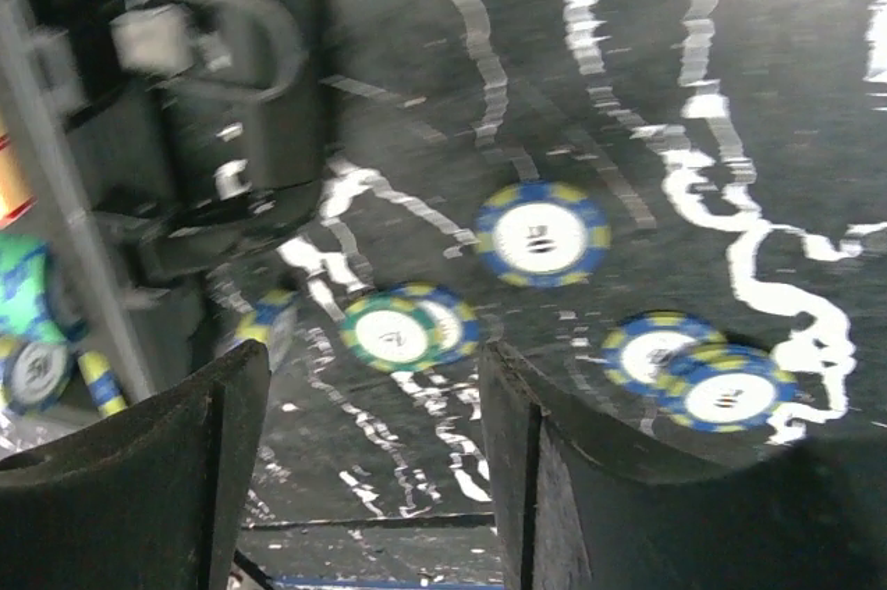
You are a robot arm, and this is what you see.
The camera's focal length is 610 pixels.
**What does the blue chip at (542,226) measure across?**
41 millimeters

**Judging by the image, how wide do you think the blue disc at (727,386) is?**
43 millimeters

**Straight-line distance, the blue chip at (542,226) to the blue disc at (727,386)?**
86 millimeters

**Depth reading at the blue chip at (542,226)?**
190 millimeters

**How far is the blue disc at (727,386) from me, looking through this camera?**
203 millimeters

